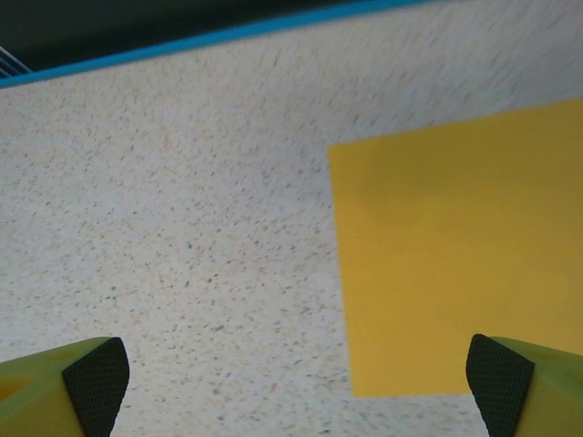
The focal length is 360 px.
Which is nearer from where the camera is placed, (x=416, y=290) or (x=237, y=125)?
(x=416, y=290)

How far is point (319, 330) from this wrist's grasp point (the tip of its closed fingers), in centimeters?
16.5

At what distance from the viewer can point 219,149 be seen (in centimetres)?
32.8

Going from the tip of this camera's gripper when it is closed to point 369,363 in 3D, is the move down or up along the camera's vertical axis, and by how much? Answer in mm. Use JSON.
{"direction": "down", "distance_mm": 60}

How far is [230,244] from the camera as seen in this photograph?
0.961 feet

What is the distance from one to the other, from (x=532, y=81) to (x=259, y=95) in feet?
0.742

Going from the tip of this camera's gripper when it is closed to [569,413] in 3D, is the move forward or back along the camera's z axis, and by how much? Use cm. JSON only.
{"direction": "back", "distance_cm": 3.3}

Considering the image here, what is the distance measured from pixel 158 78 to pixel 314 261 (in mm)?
269

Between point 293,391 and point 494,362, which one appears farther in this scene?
point 293,391

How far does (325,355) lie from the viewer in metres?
0.246

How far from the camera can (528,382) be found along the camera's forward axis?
7.0cm

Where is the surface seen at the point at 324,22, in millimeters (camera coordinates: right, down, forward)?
(31, -196, 346)

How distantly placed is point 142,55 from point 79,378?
414 millimetres

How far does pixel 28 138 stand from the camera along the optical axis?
406mm

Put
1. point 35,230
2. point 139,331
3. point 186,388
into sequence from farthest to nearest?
1. point 35,230
2. point 139,331
3. point 186,388

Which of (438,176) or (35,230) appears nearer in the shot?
(438,176)

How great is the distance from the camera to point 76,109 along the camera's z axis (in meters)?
0.401

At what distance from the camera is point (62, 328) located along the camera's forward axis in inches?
12.18

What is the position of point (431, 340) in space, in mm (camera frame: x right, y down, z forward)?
(90, 78, 231)

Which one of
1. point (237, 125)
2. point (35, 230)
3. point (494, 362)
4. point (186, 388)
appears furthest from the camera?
point (35, 230)

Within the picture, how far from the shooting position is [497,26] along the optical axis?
294mm

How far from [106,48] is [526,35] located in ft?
1.470

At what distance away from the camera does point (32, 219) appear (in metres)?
0.363

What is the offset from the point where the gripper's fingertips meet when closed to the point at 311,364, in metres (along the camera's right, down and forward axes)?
(0.011, 0.064, 0.153)

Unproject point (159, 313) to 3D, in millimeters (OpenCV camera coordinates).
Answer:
(-108, 75, 289)

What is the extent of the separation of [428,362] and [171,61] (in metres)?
0.378

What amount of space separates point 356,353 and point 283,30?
0.308 meters
